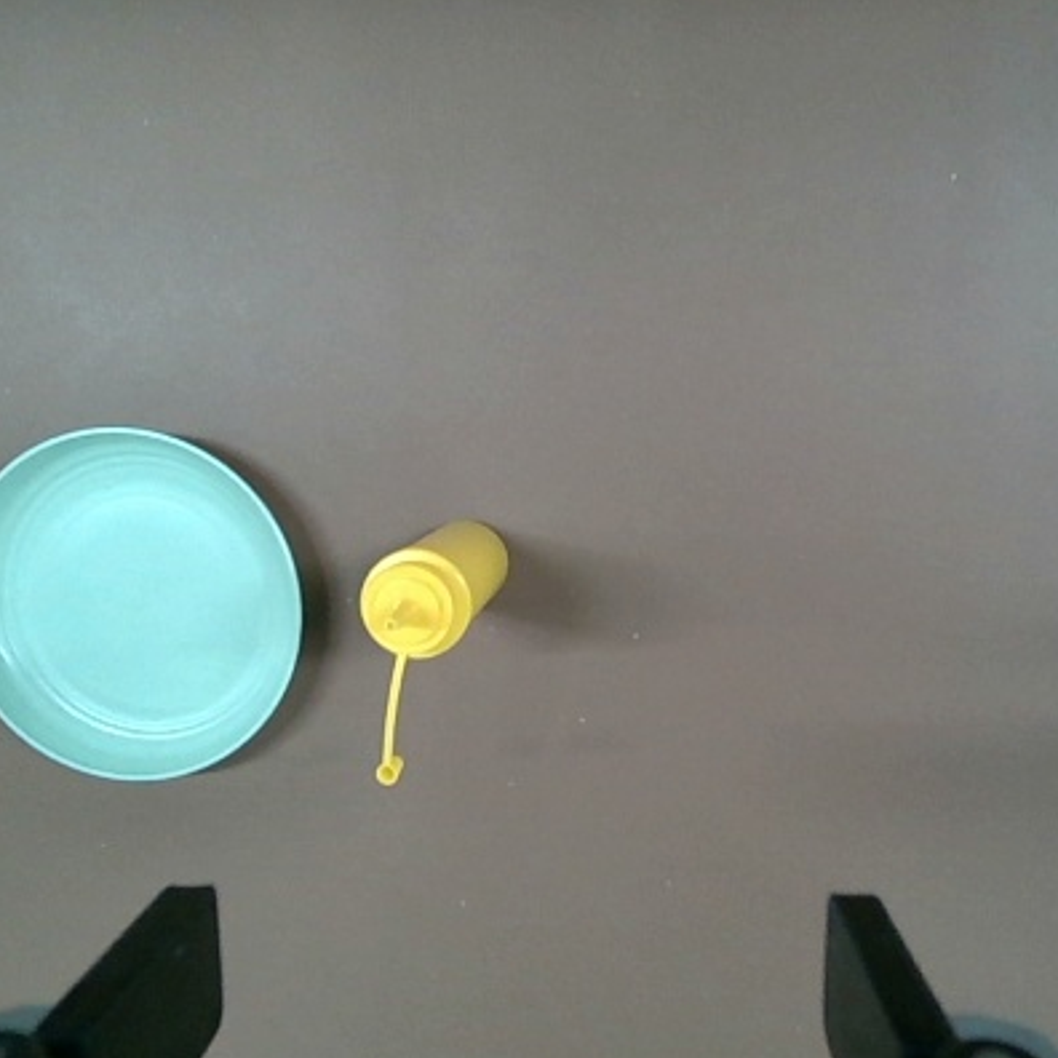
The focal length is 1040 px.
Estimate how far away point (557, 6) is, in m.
0.538
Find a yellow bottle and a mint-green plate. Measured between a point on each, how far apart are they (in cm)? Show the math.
Yellow bottle: at (423, 594), depth ≈ 43.1 cm
Mint-green plate: at (126, 594), depth ≈ 58.4 cm
Offset in the image plane ≈ 19.5 cm
Depth offset = 58.4 − 43.1 = 15.3 cm
Distance = √(offset in the image plane² + depth offset²) = √(19.5² + 15.3²) = 24.8 cm
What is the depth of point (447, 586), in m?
0.438
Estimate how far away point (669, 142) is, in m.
0.544
